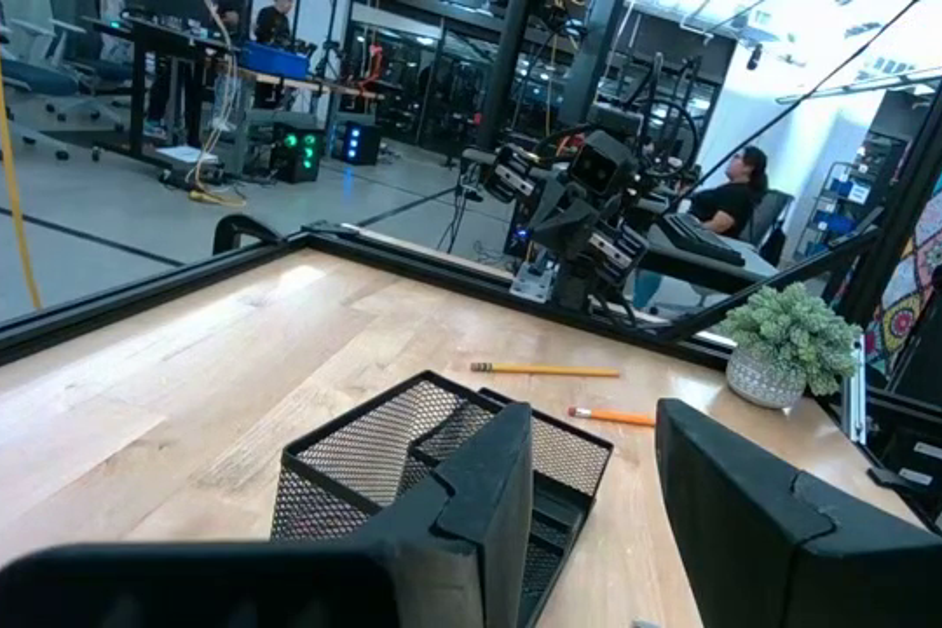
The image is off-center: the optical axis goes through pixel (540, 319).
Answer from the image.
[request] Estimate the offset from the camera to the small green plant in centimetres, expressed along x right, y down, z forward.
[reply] (27.7, 0.7, 63.4)
